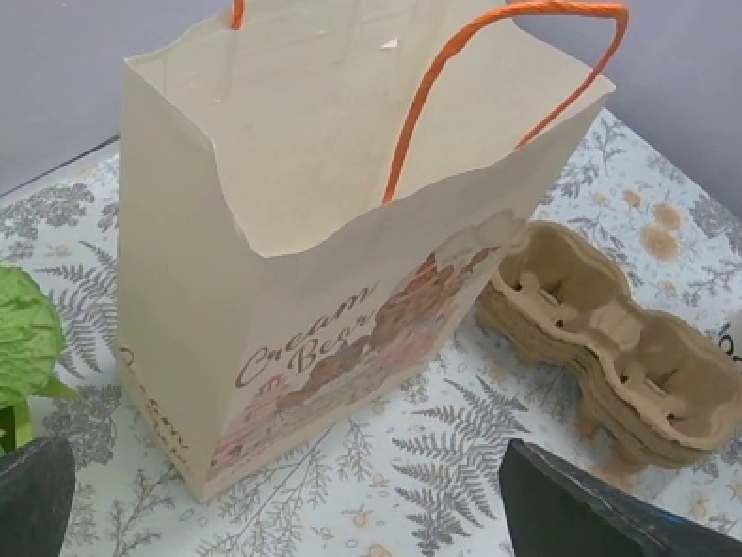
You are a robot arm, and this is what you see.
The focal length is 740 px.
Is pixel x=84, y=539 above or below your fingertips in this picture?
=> below
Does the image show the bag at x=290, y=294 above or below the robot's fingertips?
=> above
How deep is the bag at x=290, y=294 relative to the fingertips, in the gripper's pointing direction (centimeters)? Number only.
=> 13.2
